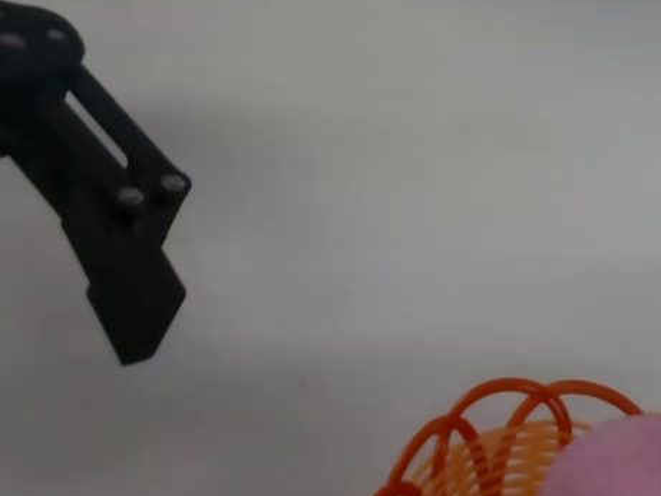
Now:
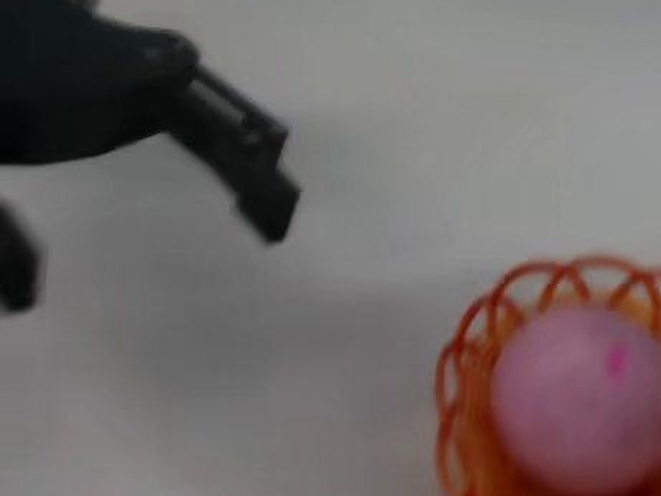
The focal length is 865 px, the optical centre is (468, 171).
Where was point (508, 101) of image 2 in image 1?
[488, 126]
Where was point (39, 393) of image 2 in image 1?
out of view
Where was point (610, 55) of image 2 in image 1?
[612, 86]
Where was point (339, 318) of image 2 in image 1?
[235, 393]
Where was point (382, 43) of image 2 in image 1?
[352, 32]
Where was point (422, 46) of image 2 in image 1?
[398, 43]
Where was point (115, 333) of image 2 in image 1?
out of view
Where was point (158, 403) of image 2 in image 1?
out of view
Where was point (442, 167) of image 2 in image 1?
[398, 200]
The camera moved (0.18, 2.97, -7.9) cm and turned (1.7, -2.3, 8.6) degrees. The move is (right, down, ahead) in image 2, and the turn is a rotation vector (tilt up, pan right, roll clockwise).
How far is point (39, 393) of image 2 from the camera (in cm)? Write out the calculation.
In image 1: out of view, so can't triangulate
Depth by eye ~ 33.4 cm
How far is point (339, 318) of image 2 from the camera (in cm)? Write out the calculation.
In image 1: (235, 393)
Lens distortion: small
Corrected for the turn = (235, 393) rotated by (-1.7, 2.3, -8.6) degrees = (307, 448)
Disparity in y = 448 - 318 = 130 px
Pixels from centre = 448 - 171 = 277 px
Depth = (focal length * move down - pixels from centre * move ahead) / disparity = (865 * 2.97 - 277 * (-7.9)) / 130 = (2569.05 - (-2188.3)) / 130 = 4757.35 / 130 = 36.6 cm
